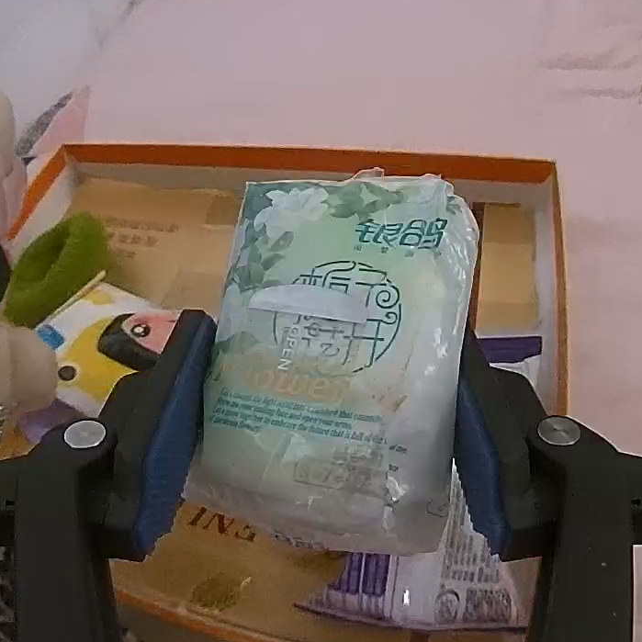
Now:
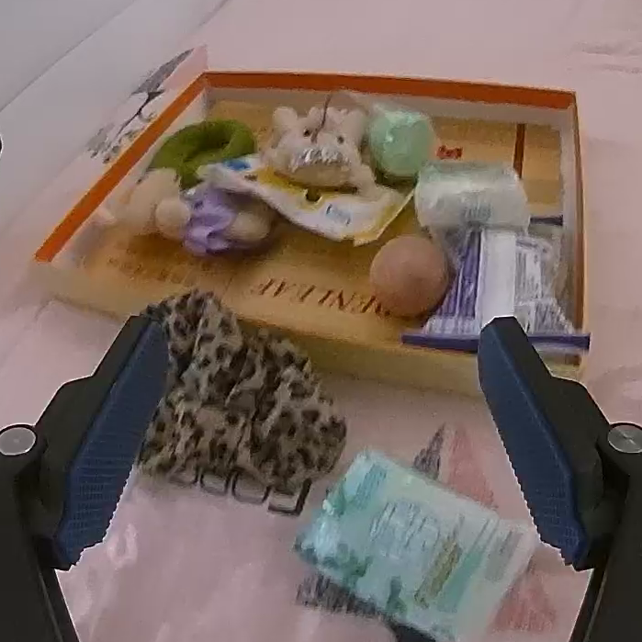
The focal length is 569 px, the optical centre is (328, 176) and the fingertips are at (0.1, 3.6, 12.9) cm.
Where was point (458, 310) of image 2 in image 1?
[362, 589]
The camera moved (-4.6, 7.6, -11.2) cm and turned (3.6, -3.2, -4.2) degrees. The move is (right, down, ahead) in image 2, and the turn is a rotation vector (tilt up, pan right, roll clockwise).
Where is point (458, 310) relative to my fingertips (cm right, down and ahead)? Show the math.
In image 1: (362, 589)
Lens distortion: too large to triangulate
Depth ≈ 23.4 cm
Right of the camera ≈ 5.6 cm
Down from the camera ≈ 5.7 cm
Offset = (right, down, depth) − fingertips = (5.6, 5.7, 23.4) − (0.1, 3.6, 12.9) = (5.5, 2.1, 10.5) cm
Would the fingertips close on that exact spot? no
